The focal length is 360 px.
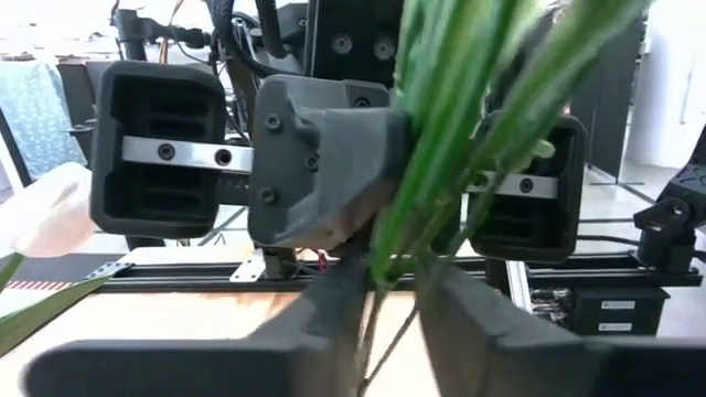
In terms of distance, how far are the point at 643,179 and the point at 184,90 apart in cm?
405.3

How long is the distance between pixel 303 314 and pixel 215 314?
0.558 metres

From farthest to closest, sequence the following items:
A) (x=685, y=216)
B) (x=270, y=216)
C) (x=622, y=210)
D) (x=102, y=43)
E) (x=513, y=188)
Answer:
(x=102, y=43), (x=622, y=210), (x=685, y=216), (x=513, y=188), (x=270, y=216)

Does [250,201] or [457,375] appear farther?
[250,201]

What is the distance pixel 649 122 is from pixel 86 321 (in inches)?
165.49

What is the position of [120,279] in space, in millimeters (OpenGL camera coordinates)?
(-436, -144, -656)

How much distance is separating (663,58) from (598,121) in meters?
0.666

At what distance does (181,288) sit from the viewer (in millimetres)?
629

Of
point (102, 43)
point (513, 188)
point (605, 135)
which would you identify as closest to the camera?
point (513, 188)

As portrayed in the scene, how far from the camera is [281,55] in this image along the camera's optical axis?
8.10 inches

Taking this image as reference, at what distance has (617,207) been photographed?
8.976ft

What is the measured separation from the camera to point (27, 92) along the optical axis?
412.8 cm

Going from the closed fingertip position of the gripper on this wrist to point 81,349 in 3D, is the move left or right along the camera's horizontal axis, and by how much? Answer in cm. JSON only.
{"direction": "left", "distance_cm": 3.7}

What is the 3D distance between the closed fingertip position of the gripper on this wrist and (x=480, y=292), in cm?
3.8

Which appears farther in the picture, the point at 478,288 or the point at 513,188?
the point at 513,188

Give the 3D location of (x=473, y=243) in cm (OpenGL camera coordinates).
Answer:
(5.0, -1.8, -15.2)

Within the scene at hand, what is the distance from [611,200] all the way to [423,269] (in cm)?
347.1

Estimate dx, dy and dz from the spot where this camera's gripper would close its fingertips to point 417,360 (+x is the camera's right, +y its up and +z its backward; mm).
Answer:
(65, -174, -326)

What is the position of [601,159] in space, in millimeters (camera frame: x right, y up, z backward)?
(2372, 411, -3421)

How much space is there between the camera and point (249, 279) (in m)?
0.614

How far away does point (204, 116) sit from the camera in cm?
13.8

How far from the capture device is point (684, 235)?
495 mm

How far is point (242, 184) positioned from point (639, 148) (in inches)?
166.90

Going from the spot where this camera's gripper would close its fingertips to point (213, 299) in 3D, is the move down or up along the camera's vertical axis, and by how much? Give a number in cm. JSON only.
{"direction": "down", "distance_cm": 14.5}

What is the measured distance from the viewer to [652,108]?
319.9 cm

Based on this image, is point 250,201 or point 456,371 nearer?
point 456,371

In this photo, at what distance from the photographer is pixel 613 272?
534mm
